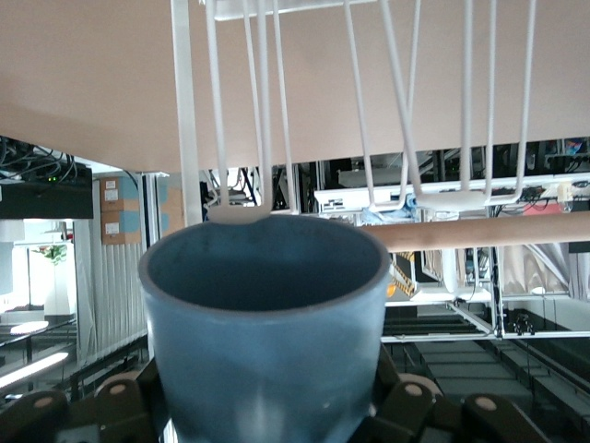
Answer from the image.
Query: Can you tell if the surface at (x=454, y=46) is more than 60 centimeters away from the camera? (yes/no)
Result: No
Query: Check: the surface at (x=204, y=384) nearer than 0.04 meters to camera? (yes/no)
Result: No
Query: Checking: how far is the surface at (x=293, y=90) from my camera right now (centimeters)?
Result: 42.4 centimeters
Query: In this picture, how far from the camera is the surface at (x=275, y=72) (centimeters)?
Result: 36.9 centimeters
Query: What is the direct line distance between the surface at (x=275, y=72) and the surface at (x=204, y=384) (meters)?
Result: 0.344 meters
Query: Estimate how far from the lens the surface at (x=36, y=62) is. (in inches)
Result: 12.6 inches
